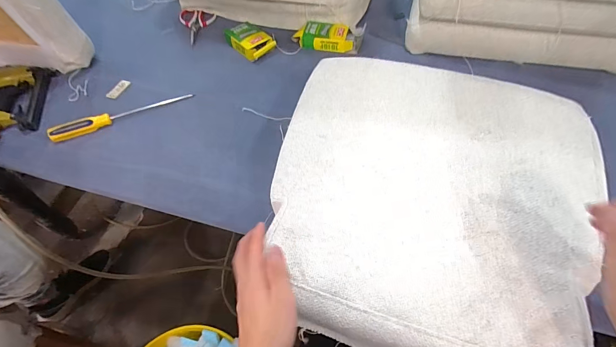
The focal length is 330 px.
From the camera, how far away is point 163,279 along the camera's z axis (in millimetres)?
1192

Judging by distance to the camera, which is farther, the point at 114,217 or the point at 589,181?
the point at 114,217

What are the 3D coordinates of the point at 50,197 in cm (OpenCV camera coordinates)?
(-94.7, 8.7, 120.0)

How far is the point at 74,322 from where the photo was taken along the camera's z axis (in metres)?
1.17

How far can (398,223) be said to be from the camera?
0.45 meters

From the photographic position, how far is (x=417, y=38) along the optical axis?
806 millimetres

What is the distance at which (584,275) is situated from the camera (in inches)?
16.04

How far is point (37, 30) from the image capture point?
2.278ft

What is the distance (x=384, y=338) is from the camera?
0.38 m

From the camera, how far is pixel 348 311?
38.5 cm

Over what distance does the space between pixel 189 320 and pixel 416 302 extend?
1043 millimetres

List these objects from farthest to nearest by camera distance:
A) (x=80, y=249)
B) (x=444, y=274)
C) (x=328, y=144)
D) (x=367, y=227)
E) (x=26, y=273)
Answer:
(x=80, y=249) > (x=26, y=273) > (x=328, y=144) > (x=367, y=227) > (x=444, y=274)

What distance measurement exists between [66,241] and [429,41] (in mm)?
1477

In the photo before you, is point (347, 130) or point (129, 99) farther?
point (129, 99)

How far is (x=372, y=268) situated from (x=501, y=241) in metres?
0.18

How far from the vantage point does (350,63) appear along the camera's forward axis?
656 millimetres

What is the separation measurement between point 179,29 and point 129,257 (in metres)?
0.88

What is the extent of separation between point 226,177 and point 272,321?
320 millimetres

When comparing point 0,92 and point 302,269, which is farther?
point 0,92

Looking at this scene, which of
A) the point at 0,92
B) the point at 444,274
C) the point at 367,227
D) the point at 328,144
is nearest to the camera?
the point at 444,274

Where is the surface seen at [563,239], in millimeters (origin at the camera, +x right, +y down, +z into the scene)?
(340, 88, 435)

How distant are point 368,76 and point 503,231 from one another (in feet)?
1.17

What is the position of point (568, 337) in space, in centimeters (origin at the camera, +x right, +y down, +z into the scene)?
(28.9, 18.2, 36.3)
